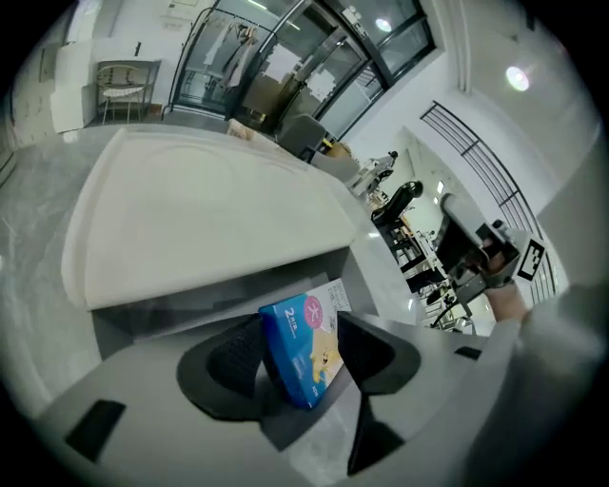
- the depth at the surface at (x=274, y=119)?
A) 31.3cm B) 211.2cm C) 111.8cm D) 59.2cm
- B
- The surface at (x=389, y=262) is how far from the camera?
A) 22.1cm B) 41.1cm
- B
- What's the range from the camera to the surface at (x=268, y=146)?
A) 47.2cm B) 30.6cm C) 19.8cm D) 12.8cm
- A
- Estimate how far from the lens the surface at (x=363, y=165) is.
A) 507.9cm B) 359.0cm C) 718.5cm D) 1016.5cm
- B
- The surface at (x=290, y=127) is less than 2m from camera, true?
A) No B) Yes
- B
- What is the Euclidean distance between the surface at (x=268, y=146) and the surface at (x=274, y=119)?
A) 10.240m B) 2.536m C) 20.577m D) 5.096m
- B
